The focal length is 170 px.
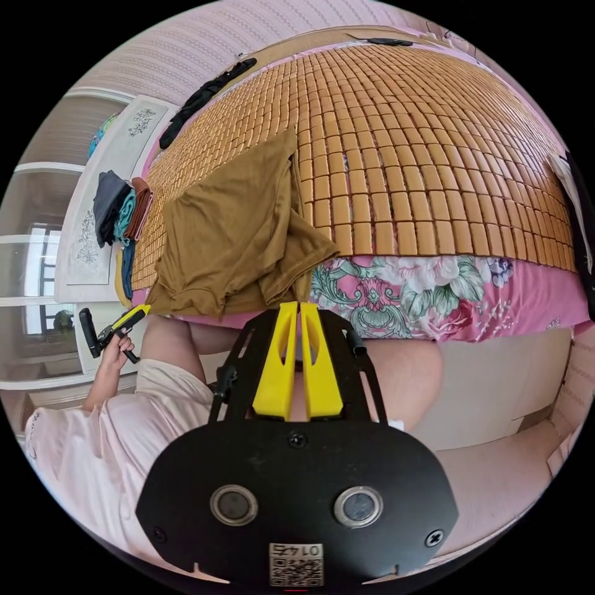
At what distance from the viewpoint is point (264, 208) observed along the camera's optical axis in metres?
0.247

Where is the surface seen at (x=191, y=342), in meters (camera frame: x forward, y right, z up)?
(0.502, -0.355, -0.129)

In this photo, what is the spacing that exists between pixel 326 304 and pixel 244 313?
16.2 cm

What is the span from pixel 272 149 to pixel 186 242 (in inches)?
10.89

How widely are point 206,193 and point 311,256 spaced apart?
31.1 centimetres

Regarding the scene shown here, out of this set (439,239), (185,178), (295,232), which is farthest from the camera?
(185,178)

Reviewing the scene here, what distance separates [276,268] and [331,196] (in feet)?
0.407

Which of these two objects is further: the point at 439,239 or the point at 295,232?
the point at 295,232

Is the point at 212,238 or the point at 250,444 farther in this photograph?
the point at 212,238

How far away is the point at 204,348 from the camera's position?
564 mm

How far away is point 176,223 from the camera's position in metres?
0.371

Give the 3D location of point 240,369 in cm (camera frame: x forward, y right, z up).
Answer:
(7.2, -2.6, -2.9)

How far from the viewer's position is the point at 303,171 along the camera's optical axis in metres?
0.218

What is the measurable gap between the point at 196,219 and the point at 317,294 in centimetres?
33.3

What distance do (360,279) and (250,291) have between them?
16.9cm

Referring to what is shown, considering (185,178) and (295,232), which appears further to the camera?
(185,178)

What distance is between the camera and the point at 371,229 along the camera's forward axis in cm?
18.5

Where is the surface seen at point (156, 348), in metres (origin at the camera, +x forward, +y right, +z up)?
(0.394, -0.412, -0.131)

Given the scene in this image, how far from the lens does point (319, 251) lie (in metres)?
0.210

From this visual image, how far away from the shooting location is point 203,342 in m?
0.551

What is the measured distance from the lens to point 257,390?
0.064 meters

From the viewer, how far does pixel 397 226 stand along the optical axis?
171 mm

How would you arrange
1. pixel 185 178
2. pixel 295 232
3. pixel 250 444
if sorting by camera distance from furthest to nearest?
pixel 185 178, pixel 295 232, pixel 250 444
